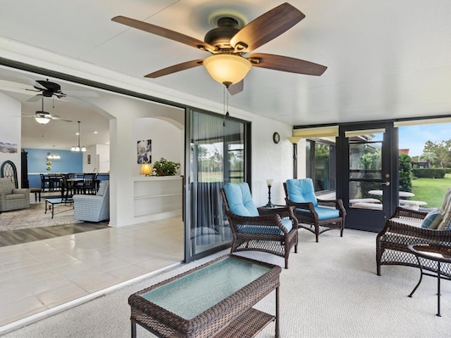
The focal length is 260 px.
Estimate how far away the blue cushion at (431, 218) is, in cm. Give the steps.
Edge pixels: (437, 209), (423, 227)
True size ≈ 26.7 cm
Apparent size = √((437 − 423)² + (227 − 209)²) = 23 px
Depth = focal length × true size / apparent size = 260 × 26.7 / 23 = 301.8 cm
